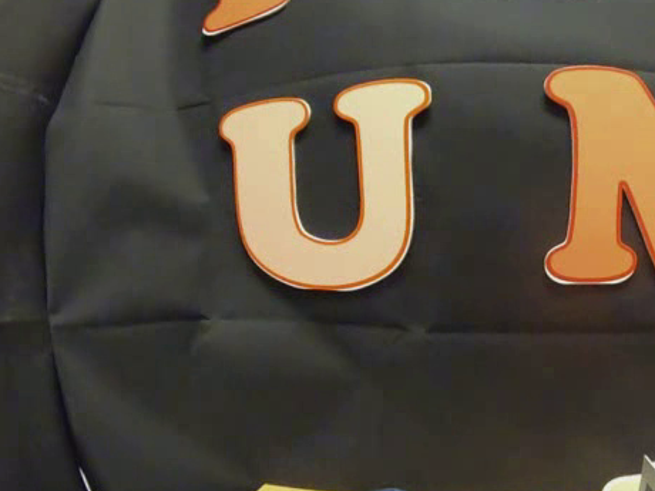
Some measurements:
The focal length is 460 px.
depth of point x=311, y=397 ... 25.7 inches
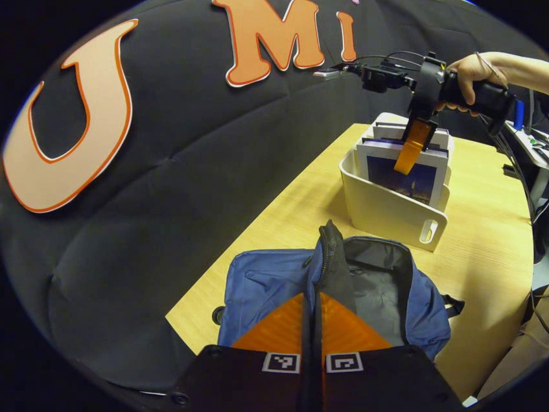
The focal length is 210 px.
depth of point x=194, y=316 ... 16.8 inches
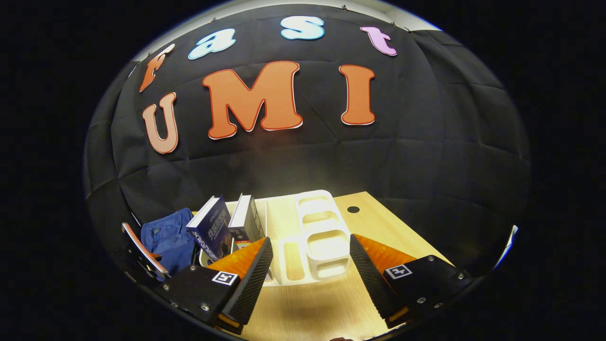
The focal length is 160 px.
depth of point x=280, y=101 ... 18.2 inches
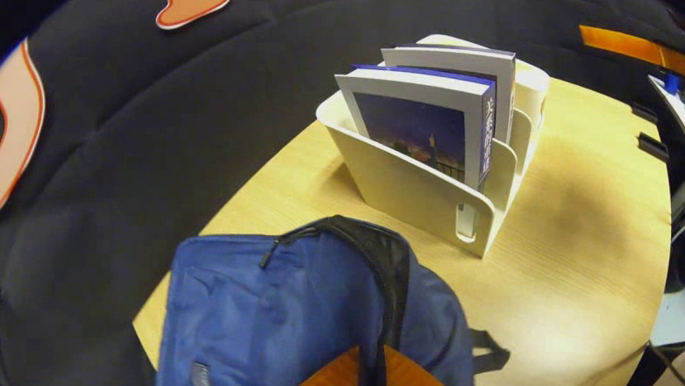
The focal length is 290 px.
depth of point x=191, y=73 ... 13.9 inches
